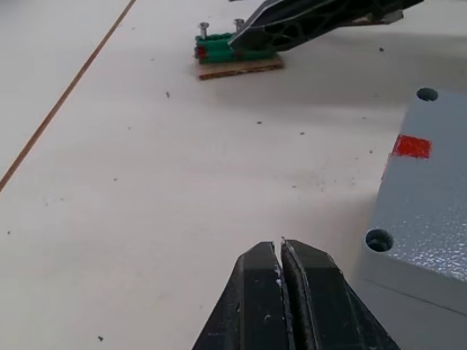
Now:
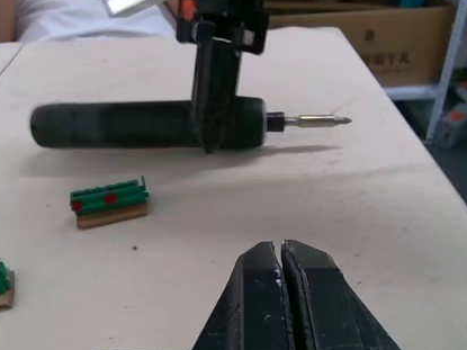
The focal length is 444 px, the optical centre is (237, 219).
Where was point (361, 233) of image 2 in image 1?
out of view
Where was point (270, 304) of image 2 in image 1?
on the gripper
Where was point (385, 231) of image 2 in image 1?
out of view
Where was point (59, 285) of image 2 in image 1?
[320, 66]
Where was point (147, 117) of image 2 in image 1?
out of view
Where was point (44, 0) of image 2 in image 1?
out of view
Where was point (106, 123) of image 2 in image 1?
out of view
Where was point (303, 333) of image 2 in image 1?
on the gripper
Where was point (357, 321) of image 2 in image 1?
on the gripper
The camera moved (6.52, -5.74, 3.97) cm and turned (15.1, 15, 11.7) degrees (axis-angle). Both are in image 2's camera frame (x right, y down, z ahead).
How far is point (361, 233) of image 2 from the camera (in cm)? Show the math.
In image 1: out of view, so can't triangulate
Depth ≈ 27.3 cm
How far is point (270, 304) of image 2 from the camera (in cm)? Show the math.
In image 1: it moves with the camera, so can't triangulate
Depth ≈ 7.1 cm
